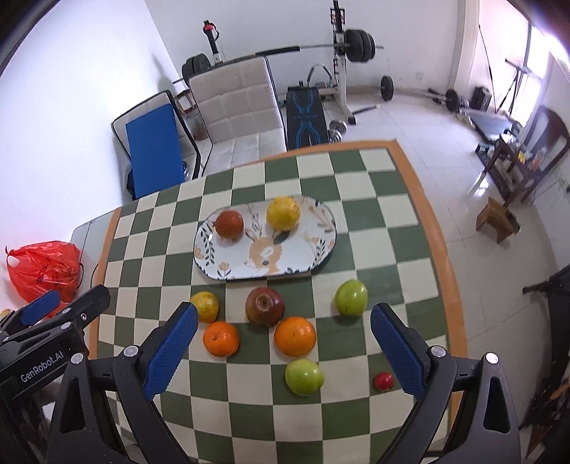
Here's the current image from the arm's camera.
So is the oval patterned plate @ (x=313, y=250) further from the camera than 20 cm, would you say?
Yes.
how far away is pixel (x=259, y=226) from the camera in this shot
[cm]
44 cm.
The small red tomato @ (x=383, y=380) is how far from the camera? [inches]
11 in.
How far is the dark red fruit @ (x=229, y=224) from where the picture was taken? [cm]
40 cm.
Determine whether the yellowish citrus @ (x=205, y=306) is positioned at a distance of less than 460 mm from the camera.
Yes.
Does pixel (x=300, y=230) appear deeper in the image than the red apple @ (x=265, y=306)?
Yes.
